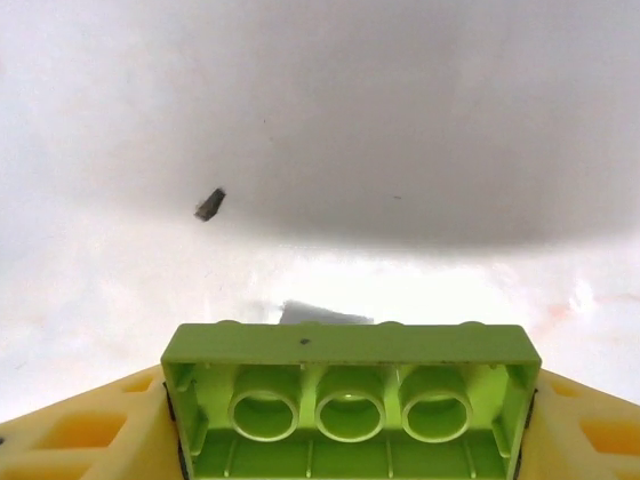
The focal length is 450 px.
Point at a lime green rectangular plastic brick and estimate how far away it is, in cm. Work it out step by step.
Position in the image: (388, 402)
Opposite edges: (171, 401), (529, 403)
Size in the image = sqrt((529 - 171)^2 + (403 - 401)^2) = 358 px
True size: about 6.3 cm
Depth = focal length * true size / size in the image = 450 * 6.3 / 358 = 7.9 cm
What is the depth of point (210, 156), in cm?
11.8
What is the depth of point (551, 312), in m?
0.125
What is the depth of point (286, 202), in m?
0.121
